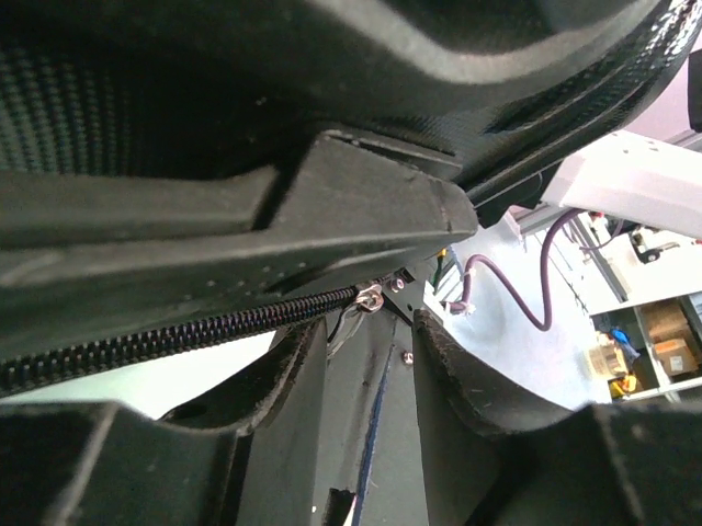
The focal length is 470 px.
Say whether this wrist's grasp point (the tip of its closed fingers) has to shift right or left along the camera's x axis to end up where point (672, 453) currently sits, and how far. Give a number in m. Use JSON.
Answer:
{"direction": "right", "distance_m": 0.016}

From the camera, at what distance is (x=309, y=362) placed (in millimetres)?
103

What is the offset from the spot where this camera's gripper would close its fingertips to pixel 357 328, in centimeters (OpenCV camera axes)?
(-0.2, 2.3, 14.7)

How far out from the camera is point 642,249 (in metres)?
1.260

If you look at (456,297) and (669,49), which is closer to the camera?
(669,49)

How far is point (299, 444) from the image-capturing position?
8.6cm

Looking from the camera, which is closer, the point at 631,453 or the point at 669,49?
the point at 631,453

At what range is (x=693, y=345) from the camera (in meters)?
3.689

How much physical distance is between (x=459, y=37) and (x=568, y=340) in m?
0.728

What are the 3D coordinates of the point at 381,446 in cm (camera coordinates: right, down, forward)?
(1.8, 10.8, 27.4)

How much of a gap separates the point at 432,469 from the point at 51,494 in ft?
0.227

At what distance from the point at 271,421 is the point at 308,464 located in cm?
3.6

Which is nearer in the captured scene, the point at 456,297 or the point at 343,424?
the point at 343,424

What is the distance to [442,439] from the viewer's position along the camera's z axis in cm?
7.5

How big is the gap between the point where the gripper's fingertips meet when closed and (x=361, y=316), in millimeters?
153

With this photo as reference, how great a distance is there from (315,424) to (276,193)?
74 millimetres

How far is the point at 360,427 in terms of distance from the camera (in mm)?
269

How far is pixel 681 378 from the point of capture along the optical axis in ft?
11.908

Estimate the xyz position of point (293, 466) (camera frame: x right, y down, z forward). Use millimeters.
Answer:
(-10, 34, 80)

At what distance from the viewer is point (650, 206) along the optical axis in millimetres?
336

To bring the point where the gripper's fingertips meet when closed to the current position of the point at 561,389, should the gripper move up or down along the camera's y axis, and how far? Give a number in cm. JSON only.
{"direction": "down", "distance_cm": 13.9}

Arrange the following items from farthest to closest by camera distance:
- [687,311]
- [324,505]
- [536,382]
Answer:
1. [687,311]
2. [536,382]
3. [324,505]

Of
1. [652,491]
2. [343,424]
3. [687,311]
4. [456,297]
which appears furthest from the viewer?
[687,311]

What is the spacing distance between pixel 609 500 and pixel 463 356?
73 mm

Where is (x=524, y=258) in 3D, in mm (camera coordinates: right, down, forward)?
(255, -7, 679)

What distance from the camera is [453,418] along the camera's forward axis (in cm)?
6.9

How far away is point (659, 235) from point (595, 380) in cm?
74.2
